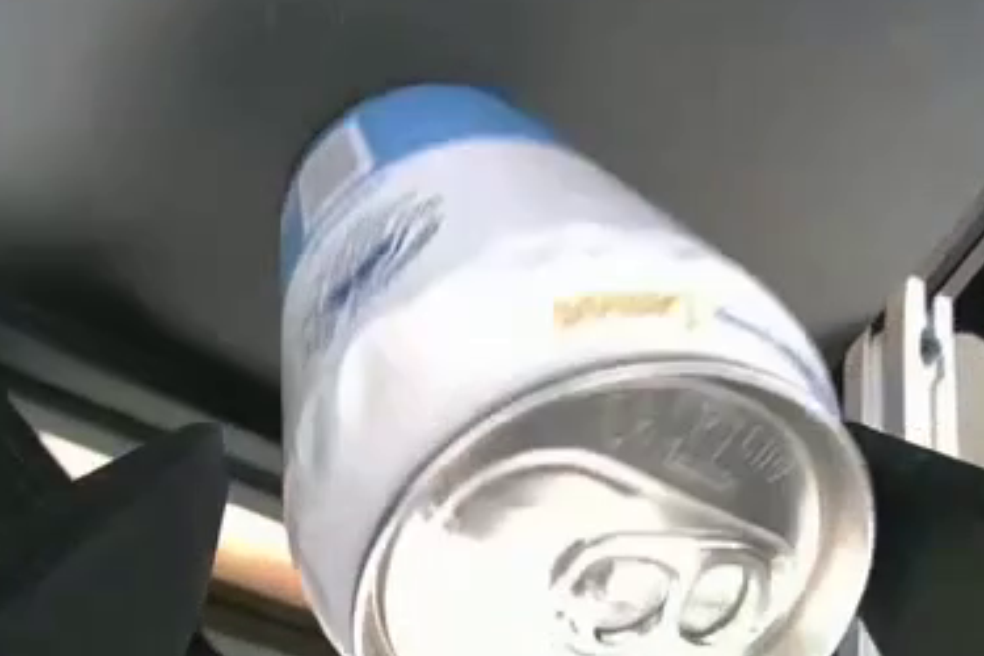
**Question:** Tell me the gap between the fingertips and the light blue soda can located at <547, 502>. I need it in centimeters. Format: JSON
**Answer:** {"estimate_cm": 2.6}

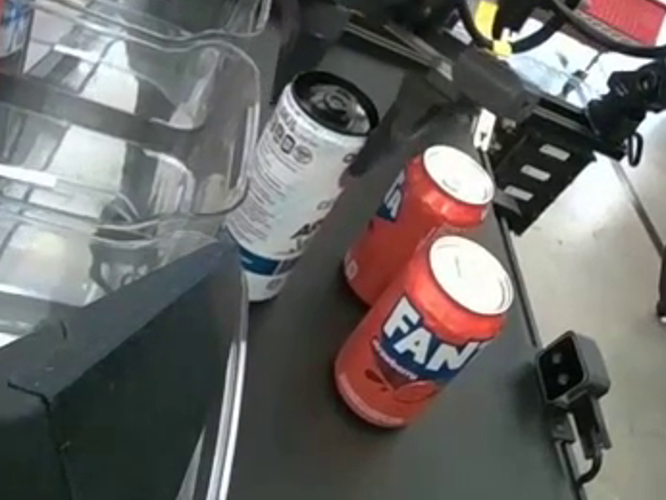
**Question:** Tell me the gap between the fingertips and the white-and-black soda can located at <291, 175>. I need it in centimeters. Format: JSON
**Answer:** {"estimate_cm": 25.3}

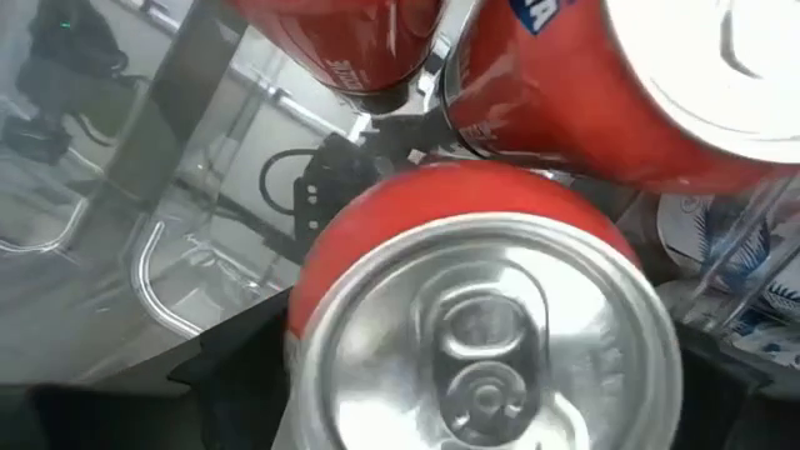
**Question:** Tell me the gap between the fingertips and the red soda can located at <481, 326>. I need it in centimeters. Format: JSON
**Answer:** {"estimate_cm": 4.6}

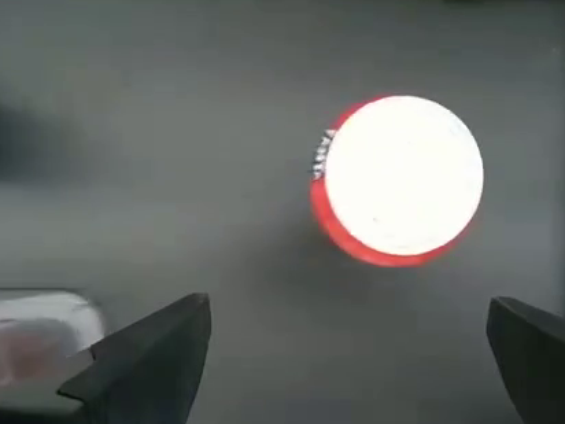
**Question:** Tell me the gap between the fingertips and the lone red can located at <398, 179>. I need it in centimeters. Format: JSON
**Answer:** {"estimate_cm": 6.3}

